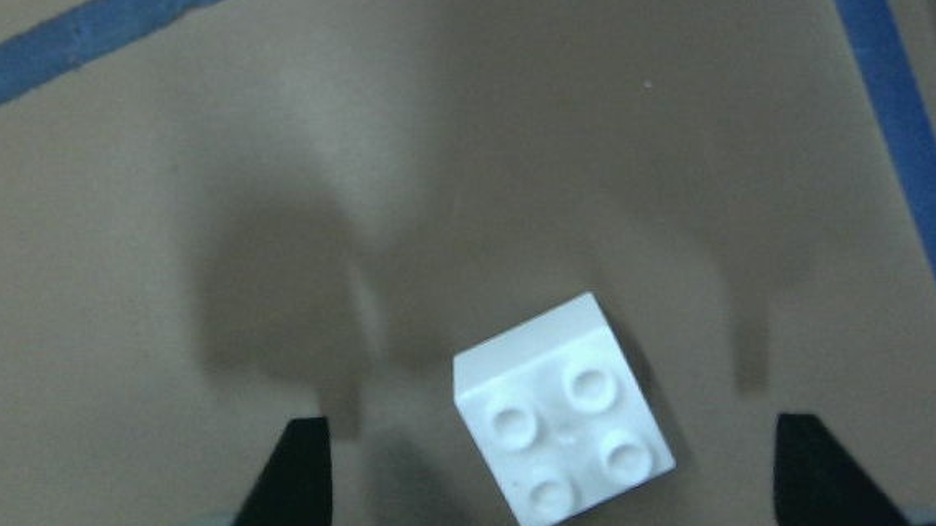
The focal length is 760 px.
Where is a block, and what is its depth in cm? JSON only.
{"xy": [550, 401], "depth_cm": 14.6}
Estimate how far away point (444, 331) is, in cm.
16.2
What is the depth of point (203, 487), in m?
0.164
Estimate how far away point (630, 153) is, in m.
0.158
